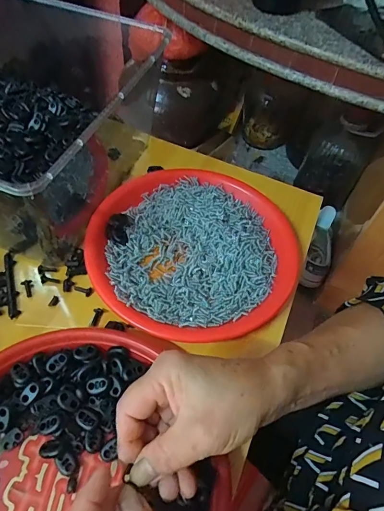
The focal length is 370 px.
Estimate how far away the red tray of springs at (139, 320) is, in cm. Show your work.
Opposite edges: (83, 252), (300, 252)
Actual size ≈ 24.1 cm
Size in the image = 300 - 83 = 217 px
Distance from the camera = focal length * actual size / size in the image = 370 * 24.1 / 217 = 41.1 cm
